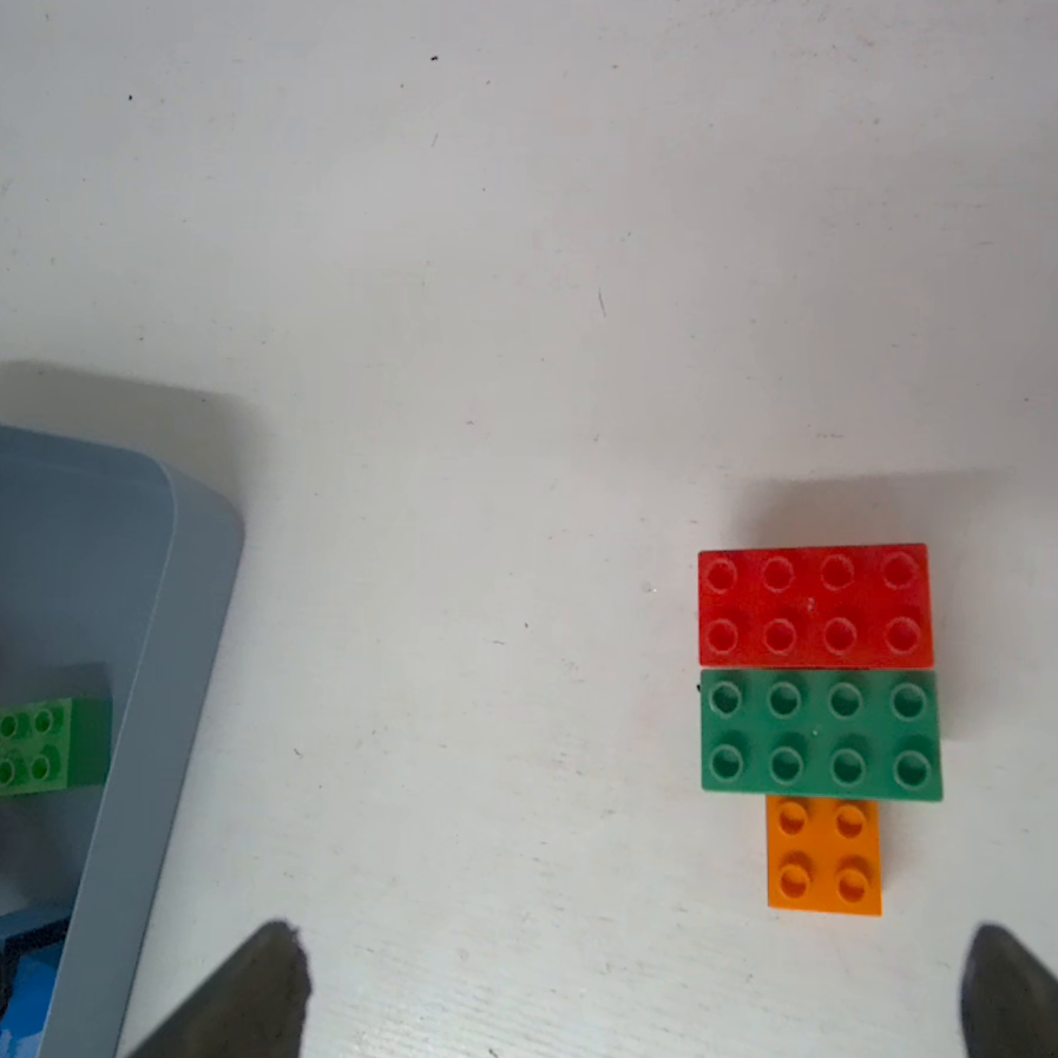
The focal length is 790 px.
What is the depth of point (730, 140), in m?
0.298
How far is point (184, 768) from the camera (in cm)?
30.9
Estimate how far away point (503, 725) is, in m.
0.280
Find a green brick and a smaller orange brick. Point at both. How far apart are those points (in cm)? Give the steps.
Green brick: at (801, 731), depth ≈ 21.7 cm
Smaller orange brick: at (825, 854), depth ≈ 22.8 cm
Difference in the image plane ≈ 3.7 cm
Depth difference = 22.8 − 21.7 = 1.1 cm
Total distance = √(difference in the image plane² + depth difference²) = √(3.7² + 1.1²) = 3.9 cm
